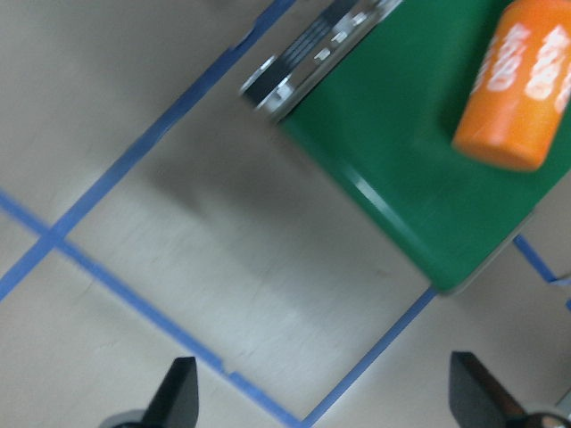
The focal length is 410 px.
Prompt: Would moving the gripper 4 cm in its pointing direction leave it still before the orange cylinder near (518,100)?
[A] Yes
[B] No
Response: [A] Yes

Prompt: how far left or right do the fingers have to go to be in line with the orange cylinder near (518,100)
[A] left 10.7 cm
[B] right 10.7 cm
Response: [B] right 10.7 cm

